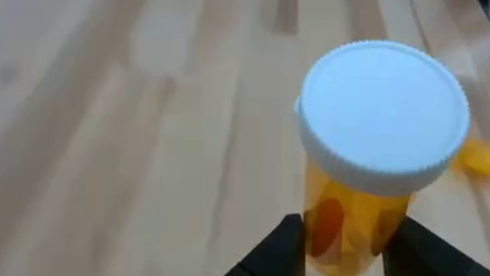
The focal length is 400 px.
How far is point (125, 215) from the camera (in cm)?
20.6
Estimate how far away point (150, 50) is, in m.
0.298
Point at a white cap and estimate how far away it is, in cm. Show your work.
Position in the image: (380, 106)
Endpoints: (305, 79), (453, 153)
Span in pixels = sqrt((453 - 305)^2 + (153 - 79)^2) = 165 px
Actual span: about 2.4 cm
Depth = focal length * actual span / span in pixels = 400 * 2.4 / 165 = 5.8 cm
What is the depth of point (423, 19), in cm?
43.1
